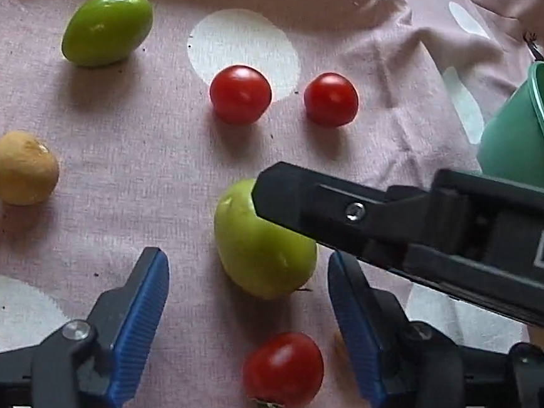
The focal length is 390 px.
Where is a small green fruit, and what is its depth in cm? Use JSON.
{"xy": [265, 258], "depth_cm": 12.1}
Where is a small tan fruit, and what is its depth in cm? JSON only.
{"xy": [21, 167], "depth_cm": 11.1}
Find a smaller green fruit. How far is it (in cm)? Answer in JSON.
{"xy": [112, 23], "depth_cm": 15.2}
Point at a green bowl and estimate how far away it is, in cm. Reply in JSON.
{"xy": [543, 139], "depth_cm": 17.1}
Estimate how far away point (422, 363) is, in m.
0.065
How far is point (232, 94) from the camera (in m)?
0.168
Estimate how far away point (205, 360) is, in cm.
12.4
